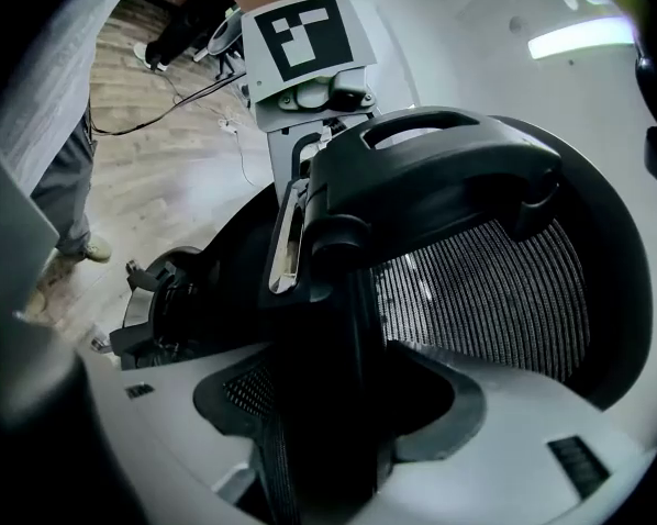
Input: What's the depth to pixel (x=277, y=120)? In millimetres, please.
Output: 134 millimetres.
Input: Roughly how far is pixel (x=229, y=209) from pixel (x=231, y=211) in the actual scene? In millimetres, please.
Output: 36 millimetres.
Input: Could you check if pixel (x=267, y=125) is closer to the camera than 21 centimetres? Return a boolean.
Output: True
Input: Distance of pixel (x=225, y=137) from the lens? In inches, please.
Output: 62.7 inches.
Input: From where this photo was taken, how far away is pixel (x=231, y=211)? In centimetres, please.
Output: 162.5 centimetres.
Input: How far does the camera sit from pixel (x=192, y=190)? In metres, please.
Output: 1.191 metres.
